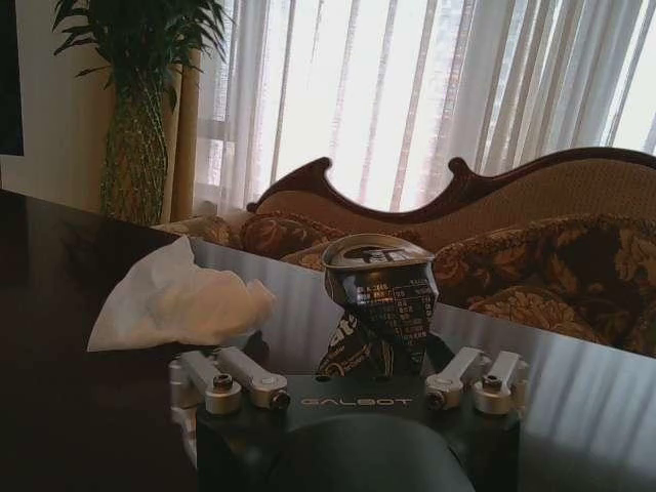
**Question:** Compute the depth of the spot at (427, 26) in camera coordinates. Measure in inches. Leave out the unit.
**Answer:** 79.4

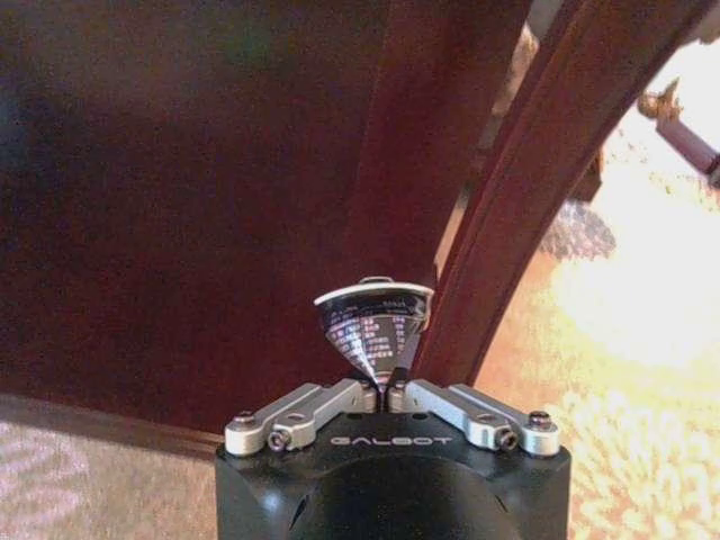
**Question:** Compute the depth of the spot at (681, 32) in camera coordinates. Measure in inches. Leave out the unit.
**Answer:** 10.3

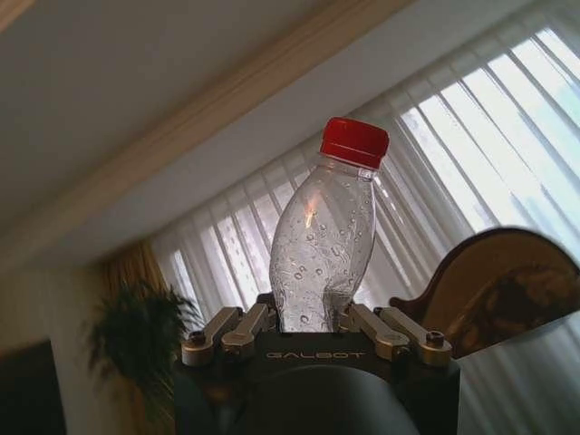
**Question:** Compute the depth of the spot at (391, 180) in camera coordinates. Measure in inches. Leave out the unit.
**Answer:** 100.7

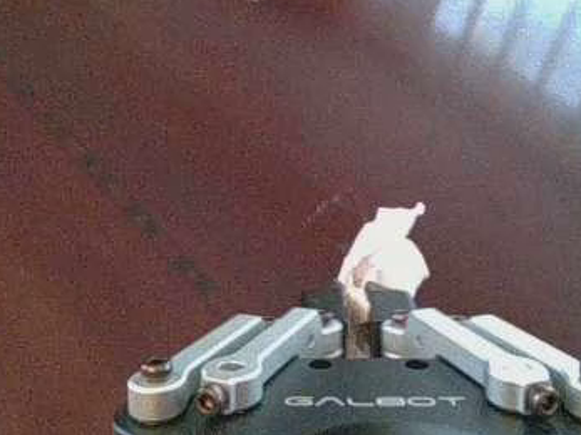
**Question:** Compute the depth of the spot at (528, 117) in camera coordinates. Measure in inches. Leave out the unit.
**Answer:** 12.1

